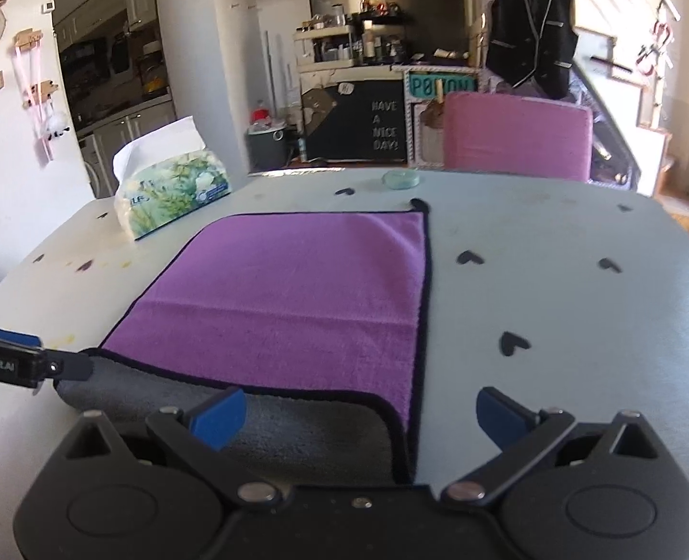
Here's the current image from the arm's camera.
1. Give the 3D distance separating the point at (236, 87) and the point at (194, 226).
Estimated: 1.860 m.
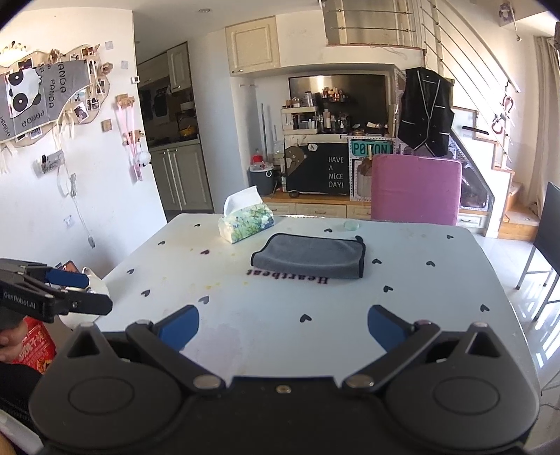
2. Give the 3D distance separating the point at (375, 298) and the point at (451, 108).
Estimated: 1.913 m.
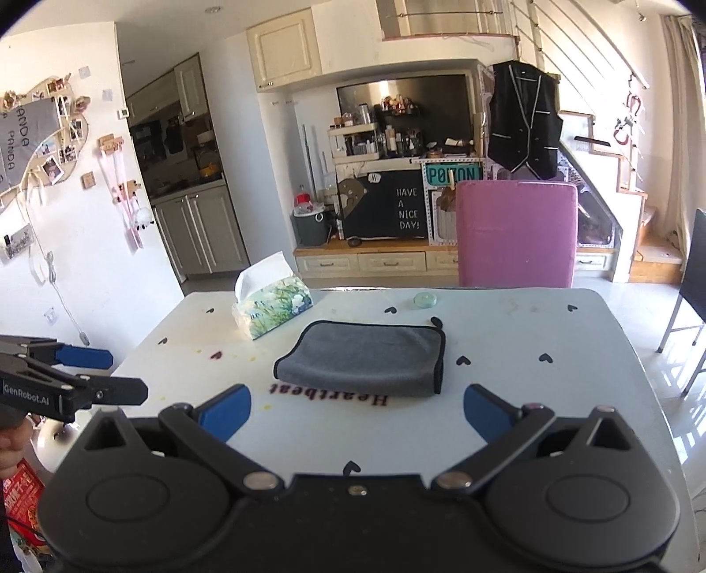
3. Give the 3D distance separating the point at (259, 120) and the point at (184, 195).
Estimated: 0.985 m.
